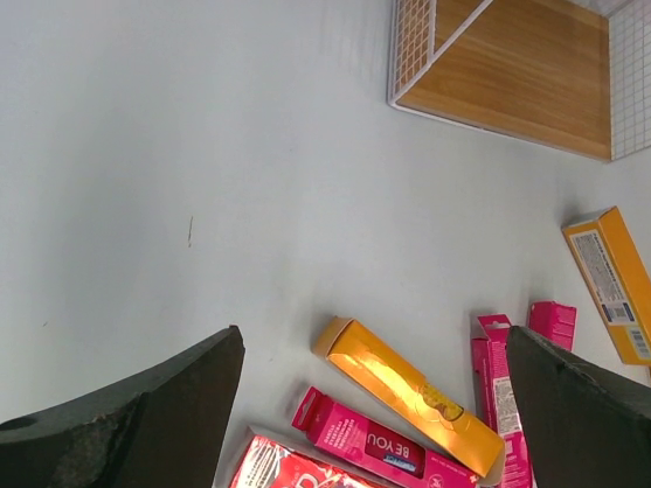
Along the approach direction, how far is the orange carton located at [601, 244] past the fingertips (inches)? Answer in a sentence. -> Projected onto the approach axis, the distance from the fingertips to the orange carton located at [601, 244] comes to 10 inches.
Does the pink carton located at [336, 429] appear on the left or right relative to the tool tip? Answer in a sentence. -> The pink carton located at [336, 429] is positioned to the gripper's left.
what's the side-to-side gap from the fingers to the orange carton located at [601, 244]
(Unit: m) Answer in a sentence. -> The arm's lateral step to align the jaws with the orange carton located at [601, 244] is 0.25 metres right.
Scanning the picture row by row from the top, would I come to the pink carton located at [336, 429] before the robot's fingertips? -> No.
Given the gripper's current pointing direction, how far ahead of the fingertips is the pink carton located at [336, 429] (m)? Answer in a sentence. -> The remaining forward travel before the fingers are even with the pink carton located at [336, 429] is 0.06 metres.
